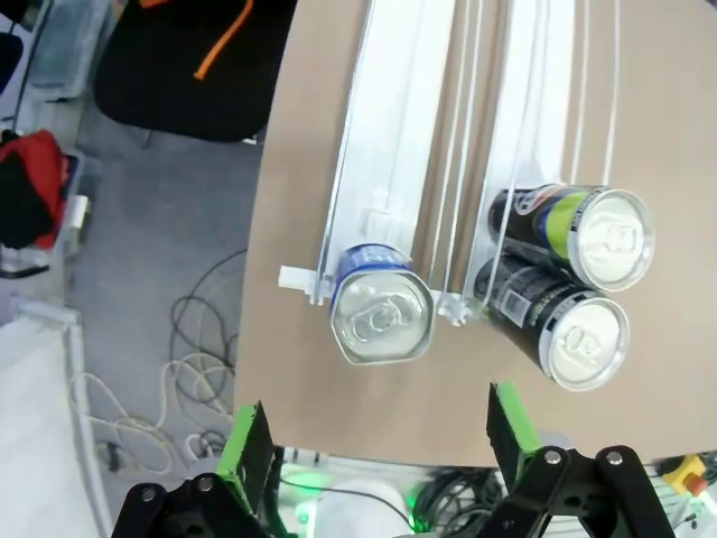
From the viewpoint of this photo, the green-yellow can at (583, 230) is 18.4 cm away.
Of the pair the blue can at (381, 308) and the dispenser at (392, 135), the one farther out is the dispenser.
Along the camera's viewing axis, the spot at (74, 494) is 124.8 cm out.
